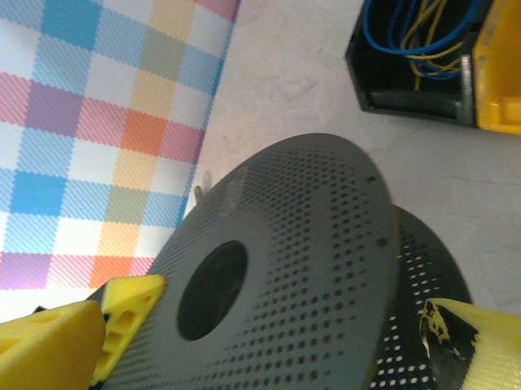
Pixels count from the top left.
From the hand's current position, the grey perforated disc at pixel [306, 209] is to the right.
